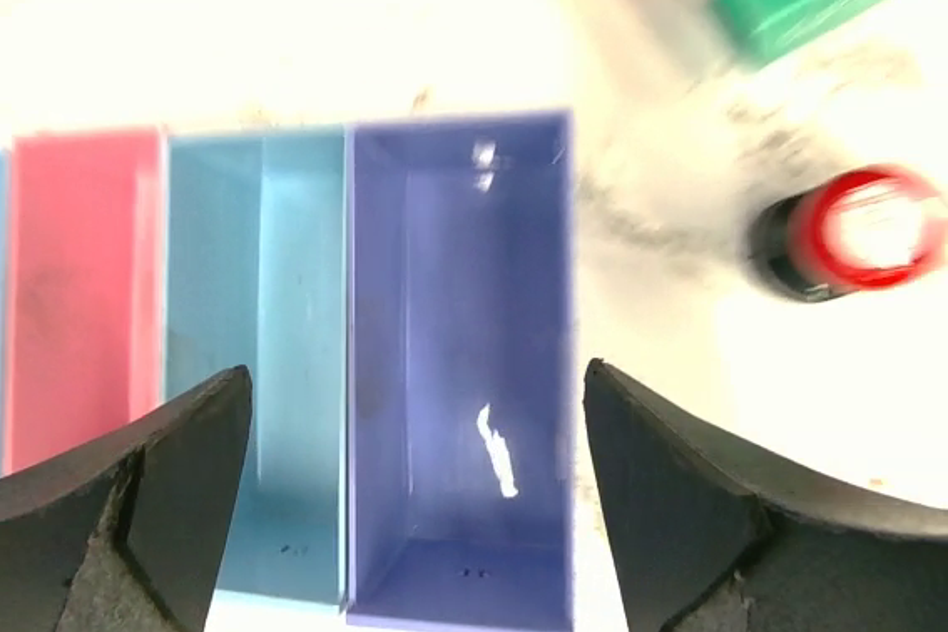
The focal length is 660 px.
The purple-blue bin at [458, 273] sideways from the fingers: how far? Should be 0.018 m right.
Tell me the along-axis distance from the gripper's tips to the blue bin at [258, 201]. Close to 0.149 m.
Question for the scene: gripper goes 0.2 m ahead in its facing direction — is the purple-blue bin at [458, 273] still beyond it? No.
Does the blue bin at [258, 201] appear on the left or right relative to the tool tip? It's left for the blue bin at [258, 201].
